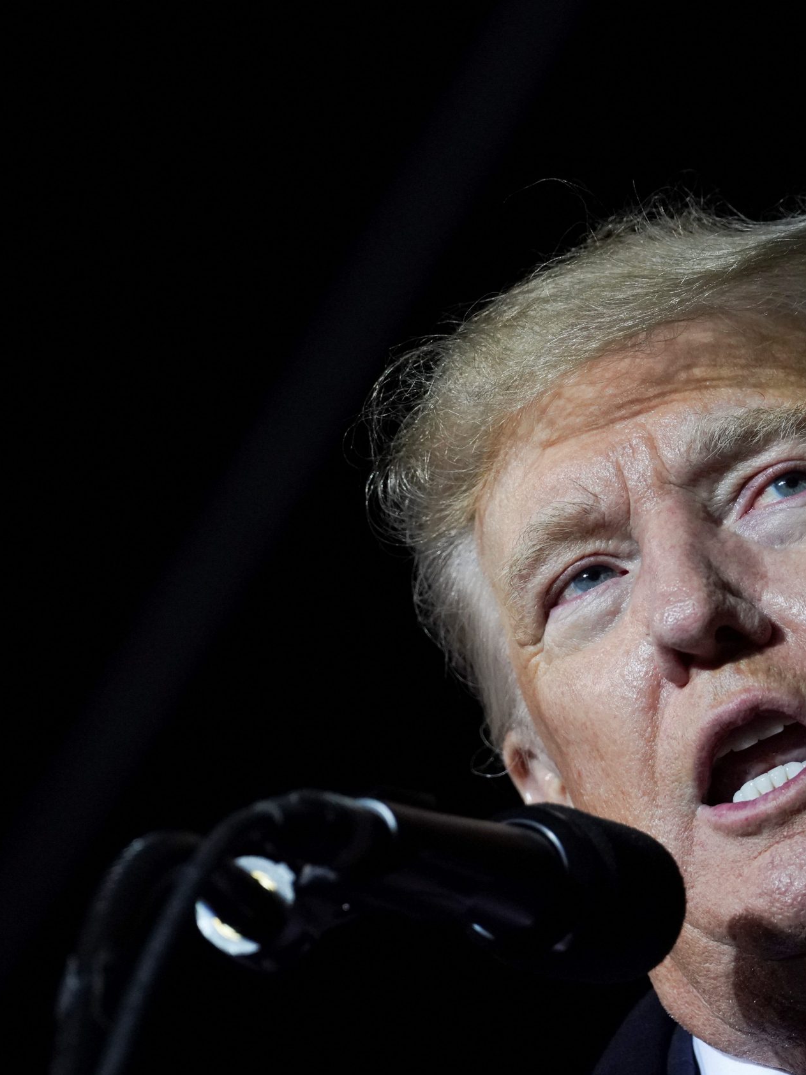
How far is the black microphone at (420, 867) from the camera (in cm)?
218.6
